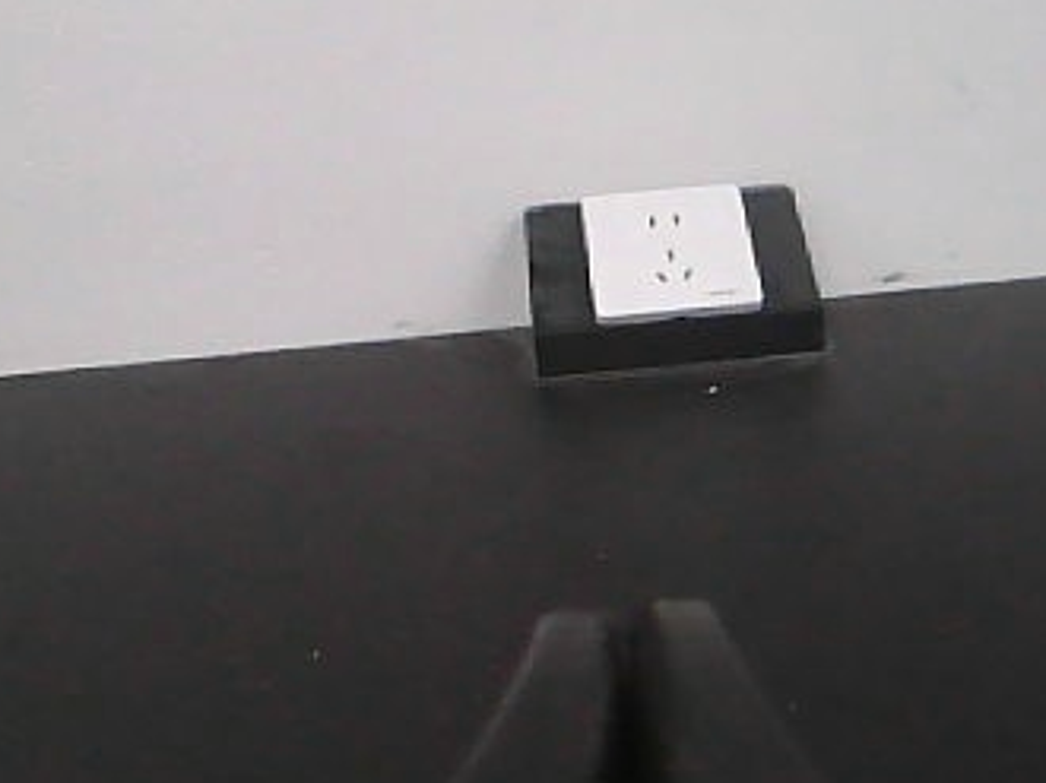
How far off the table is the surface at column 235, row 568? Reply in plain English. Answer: Its height is 0.0 in.
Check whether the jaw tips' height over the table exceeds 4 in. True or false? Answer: true
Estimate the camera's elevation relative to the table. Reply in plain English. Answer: The camera is at 10.7 in.
